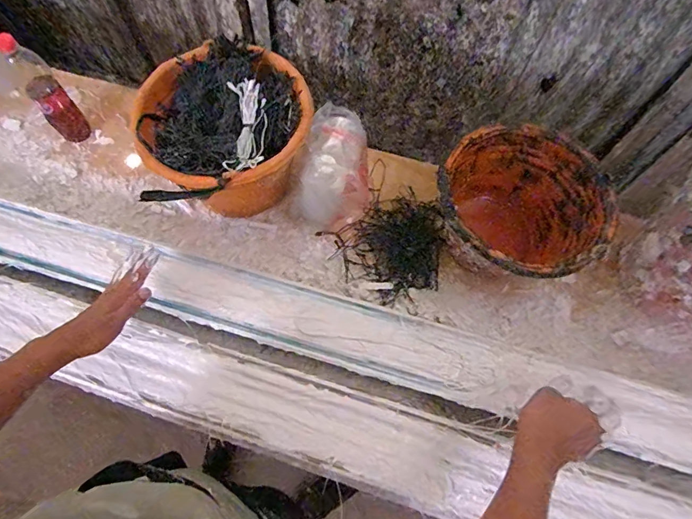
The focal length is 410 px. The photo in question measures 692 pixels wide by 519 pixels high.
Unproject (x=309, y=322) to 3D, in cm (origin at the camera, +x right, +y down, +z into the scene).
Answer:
(-6.6, 10.8, 68.6)

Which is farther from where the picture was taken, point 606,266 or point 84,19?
point 84,19

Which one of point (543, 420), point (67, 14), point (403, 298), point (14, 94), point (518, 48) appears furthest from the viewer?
point (67, 14)

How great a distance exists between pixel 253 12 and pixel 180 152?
2.512 ft

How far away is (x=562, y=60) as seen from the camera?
3.704 feet

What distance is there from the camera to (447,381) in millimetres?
647

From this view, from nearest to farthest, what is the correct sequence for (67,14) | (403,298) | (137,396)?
(137,396), (403,298), (67,14)

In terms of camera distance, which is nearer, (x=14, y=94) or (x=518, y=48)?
(x=14, y=94)

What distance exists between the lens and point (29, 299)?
0.648m

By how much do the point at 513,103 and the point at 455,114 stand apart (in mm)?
161

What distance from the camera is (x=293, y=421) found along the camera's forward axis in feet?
2.014

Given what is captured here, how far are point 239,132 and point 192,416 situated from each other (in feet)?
1.487

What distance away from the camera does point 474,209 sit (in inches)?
31.67

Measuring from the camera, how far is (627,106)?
3.772 feet

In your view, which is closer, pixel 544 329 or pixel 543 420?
pixel 543 420

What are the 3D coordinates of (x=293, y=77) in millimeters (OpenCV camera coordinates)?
(-92, -301, 683)

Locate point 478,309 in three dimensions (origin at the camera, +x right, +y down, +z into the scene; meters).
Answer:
(0.233, 0.092, 0.763)

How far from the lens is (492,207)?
31.26 inches

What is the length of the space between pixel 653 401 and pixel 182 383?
0.712 meters

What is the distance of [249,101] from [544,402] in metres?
0.602

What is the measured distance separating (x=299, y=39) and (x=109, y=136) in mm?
657

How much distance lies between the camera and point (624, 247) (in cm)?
76.1

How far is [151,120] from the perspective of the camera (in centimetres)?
64.8
